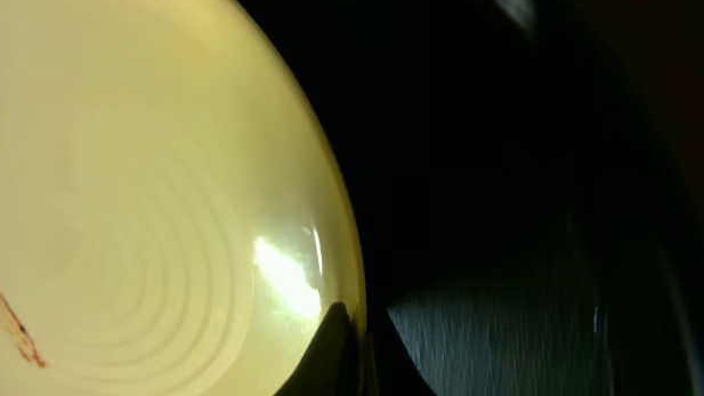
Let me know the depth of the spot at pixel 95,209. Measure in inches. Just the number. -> 4.5
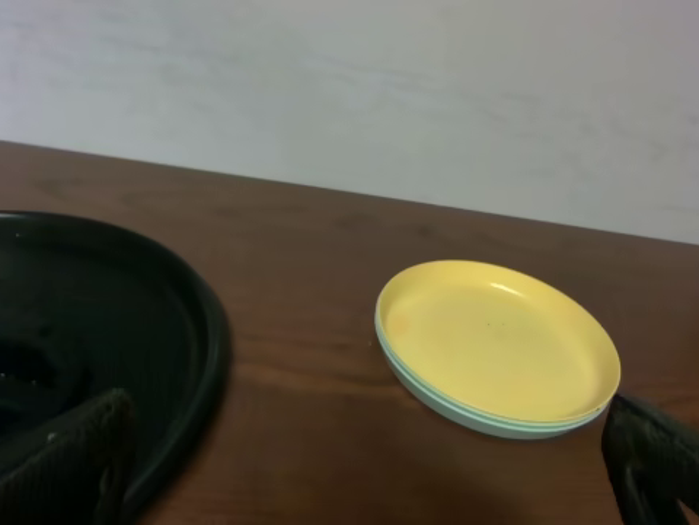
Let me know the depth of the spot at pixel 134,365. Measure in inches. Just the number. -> 12.4
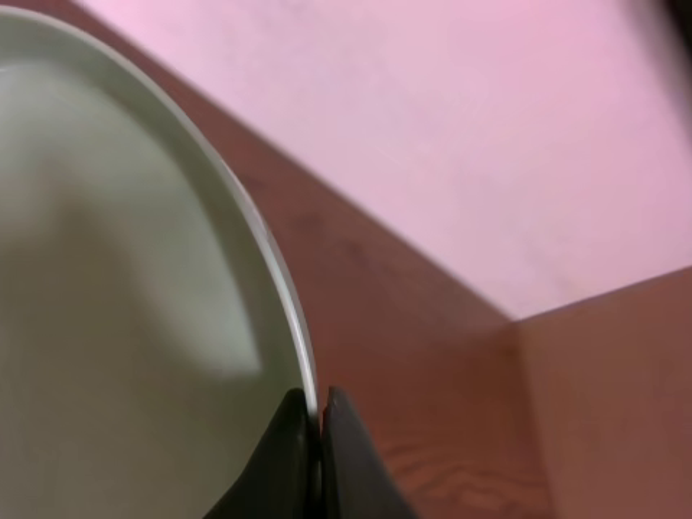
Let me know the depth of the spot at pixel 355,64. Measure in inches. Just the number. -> 18.9
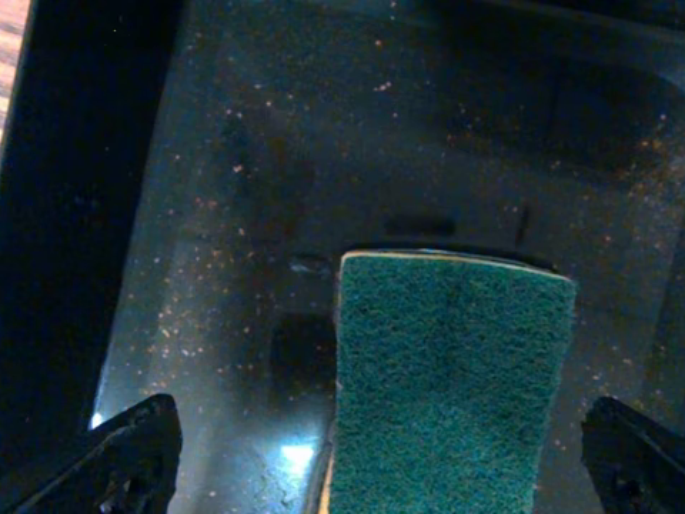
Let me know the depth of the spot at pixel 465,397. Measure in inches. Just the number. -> 4.1
